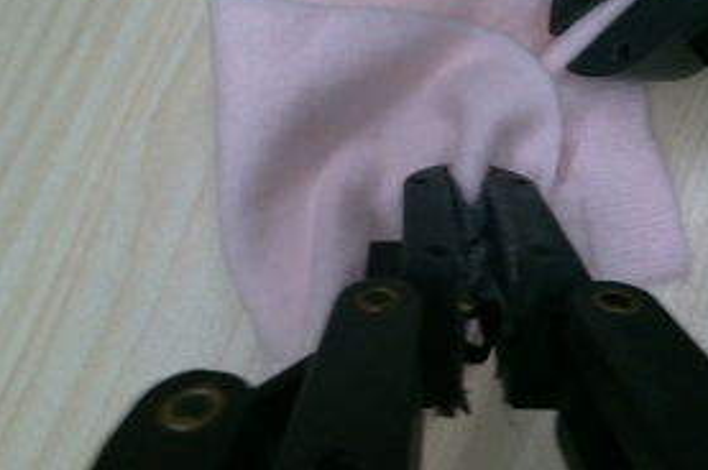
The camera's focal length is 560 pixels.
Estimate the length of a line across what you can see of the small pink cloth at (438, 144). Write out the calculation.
Actual span ≈ 8.4 cm
Endpoints: (221, 187), (645, 104)
Span in the image = √((645 − 221)² + (187 − 104)²) = 432 px
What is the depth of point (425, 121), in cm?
10.1
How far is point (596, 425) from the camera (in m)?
0.063
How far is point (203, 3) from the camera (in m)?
0.133
